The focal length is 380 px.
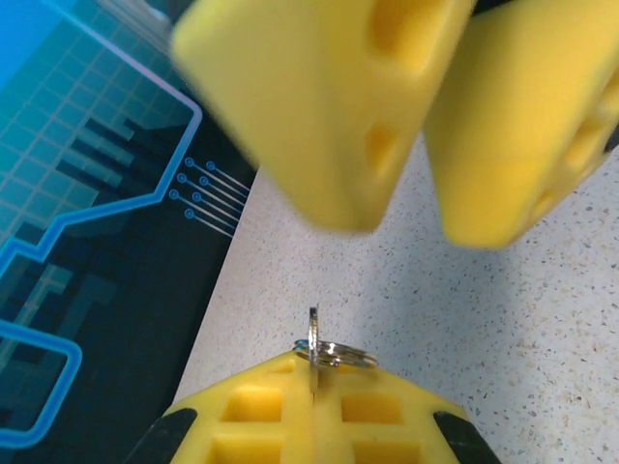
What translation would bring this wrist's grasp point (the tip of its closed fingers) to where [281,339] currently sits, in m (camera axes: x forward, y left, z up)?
(0.353, 0.034, -0.094)

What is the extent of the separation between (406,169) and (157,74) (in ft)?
1.733

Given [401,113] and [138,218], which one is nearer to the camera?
[401,113]

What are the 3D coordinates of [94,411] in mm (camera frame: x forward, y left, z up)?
(526, 304, -254)

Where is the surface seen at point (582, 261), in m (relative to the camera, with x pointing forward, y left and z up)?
(0.247, -0.181, -0.020)

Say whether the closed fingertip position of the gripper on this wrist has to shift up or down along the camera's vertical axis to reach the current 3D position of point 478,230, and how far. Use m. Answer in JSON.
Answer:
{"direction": "up", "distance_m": 0.034}

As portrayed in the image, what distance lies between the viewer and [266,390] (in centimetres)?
7.0

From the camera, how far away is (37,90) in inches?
22.25

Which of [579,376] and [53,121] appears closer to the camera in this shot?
[579,376]

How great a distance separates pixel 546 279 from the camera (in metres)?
0.259

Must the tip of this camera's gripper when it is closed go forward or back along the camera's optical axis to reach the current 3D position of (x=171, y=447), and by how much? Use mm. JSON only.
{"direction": "back", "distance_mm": 39}

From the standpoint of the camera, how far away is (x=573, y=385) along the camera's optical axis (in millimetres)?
220

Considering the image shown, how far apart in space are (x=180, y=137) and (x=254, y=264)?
0.984 ft

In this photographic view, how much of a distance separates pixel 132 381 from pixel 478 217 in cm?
61.5

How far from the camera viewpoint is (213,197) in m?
0.722

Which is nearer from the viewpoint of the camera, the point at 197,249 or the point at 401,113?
the point at 401,113

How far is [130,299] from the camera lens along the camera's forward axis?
588mm

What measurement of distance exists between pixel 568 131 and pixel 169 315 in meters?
0.640

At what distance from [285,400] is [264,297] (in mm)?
463

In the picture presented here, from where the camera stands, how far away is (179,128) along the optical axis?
706 mm

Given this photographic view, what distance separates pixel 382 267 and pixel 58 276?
45.9 centimetres

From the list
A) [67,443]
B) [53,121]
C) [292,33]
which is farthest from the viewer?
[53,121]

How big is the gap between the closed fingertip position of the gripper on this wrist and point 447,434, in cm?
4.2

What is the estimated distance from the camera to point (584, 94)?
0.218 ft

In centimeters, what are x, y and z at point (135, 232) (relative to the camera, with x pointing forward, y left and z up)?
(61.6, 28.5, -0.2)

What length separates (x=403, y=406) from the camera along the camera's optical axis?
0.066m

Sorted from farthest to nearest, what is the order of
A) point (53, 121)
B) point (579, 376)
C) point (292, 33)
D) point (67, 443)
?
1. point (53, 121)
2. point (67, 443)
3. point (579, 376)
4. point (292, 33)
